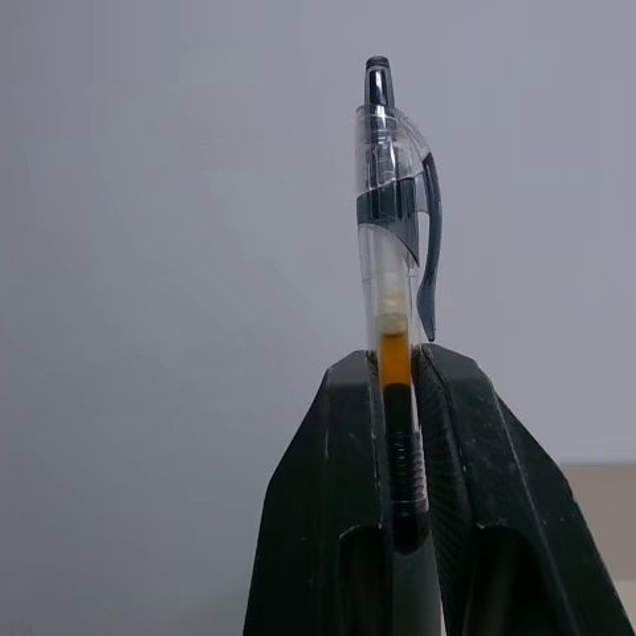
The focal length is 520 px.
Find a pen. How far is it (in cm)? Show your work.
Location: (396, 171)
Endpoints: (396, 108), (406, 552)
Apparent span = √((406 − 396)² + (552 − 108)²) = 444 px
Real span ≈ 8.8 cm
Distance from the camera = focal length × real span / apparent span = 520 × 8.8 / 444 = 10.3 cm
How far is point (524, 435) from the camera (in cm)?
7.2
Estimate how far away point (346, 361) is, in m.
0.09
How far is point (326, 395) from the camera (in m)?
0.08
